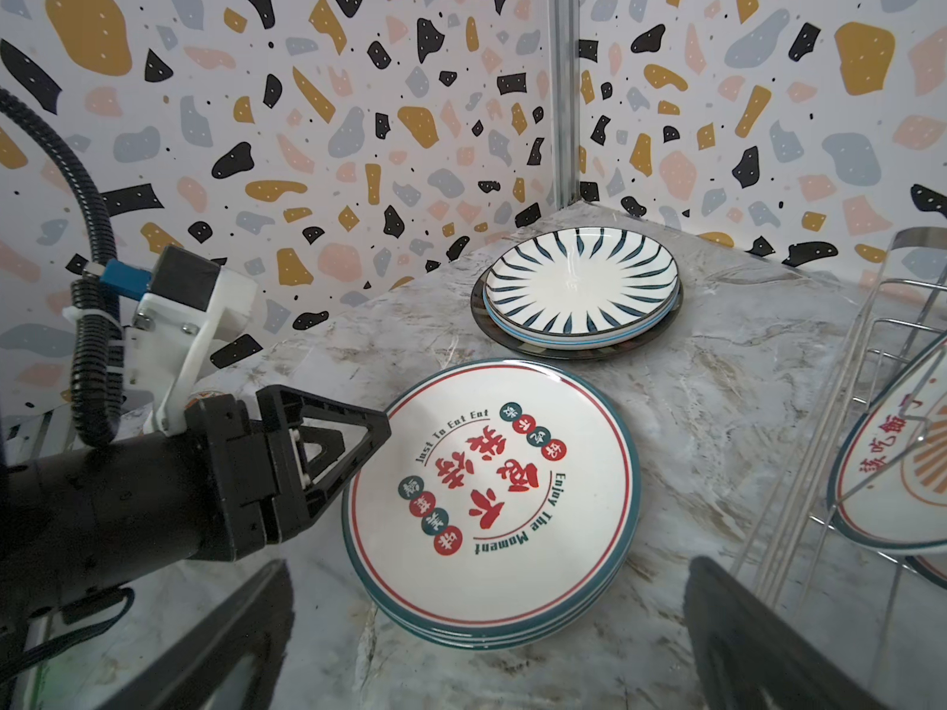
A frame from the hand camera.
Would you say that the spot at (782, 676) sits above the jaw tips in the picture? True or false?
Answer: False.
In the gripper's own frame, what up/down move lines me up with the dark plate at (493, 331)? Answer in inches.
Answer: Down 3.0in.
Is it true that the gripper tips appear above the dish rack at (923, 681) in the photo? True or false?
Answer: True.
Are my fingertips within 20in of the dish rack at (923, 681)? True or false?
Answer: True.
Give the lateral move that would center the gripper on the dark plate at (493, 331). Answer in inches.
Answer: Right 0.3in.
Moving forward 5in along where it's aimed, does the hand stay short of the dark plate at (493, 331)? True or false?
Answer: True.
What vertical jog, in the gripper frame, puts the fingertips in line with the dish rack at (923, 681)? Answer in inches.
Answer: Down 5.1in.
